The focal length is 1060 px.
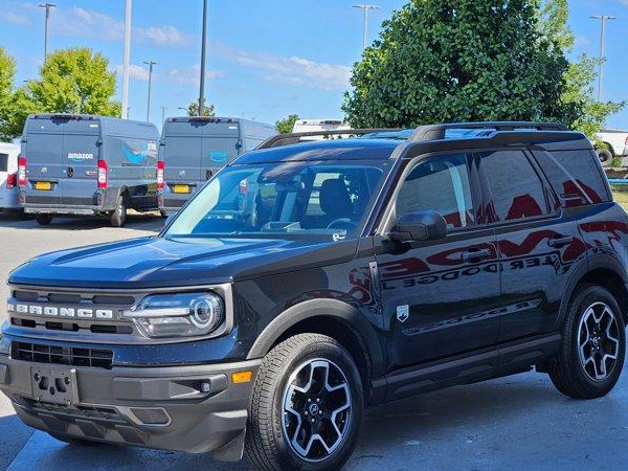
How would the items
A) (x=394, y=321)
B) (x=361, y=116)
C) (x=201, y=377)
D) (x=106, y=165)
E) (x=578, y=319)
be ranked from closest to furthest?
(x=201, y=377), (x=394, y=321), (x=578, y=319), (x=361, y=116), (x=106, y=165)

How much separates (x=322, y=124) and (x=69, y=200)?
7.21 m

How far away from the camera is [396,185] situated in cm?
596

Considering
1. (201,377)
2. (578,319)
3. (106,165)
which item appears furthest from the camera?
(106,165)

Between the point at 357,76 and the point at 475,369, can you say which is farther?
the point at 357,76

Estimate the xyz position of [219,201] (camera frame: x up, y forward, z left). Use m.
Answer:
(0.21, 6.47, 0.58)

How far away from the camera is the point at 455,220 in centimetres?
624

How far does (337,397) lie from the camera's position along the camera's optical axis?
540cm

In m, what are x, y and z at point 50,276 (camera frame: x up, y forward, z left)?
(-0.20, 5.23, 1.30)

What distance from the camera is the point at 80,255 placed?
559 cm

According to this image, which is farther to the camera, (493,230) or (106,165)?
(106,165)

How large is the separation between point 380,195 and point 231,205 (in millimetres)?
966

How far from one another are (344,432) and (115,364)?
1.26 metres

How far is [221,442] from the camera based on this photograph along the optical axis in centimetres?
493

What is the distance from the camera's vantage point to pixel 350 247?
5555mm

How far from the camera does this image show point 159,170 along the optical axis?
2333cm

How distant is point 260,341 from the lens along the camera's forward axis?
4.99 meters

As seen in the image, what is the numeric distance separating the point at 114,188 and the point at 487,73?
12330mm

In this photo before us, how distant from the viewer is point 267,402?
499 cm

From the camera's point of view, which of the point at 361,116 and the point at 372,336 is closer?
the point at 372,336

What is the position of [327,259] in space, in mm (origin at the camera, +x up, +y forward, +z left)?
(-121, 5423, -67)

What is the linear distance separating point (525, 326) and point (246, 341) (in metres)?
2.29

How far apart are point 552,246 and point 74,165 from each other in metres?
18.0
